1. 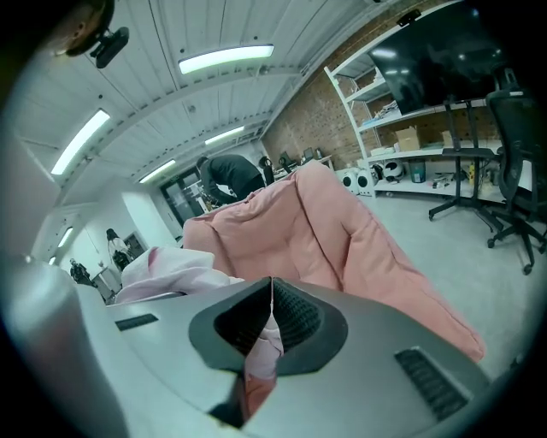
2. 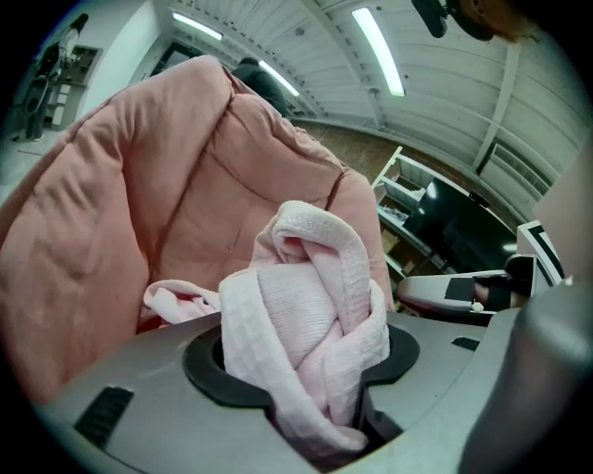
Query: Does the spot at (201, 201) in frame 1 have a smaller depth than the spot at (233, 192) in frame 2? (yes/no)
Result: no
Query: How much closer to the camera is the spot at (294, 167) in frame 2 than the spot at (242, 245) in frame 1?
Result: 16 centimetres
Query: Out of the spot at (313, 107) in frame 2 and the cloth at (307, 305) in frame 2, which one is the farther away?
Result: the spot at (313, 107) in frame 2
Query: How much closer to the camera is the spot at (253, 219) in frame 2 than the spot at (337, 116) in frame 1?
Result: 164 centimetres
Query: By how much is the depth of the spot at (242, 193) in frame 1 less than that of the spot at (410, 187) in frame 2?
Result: 76 centimetres
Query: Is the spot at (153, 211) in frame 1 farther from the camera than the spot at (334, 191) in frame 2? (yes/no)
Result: yes
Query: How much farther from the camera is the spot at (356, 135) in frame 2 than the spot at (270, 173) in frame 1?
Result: 90 centimetres
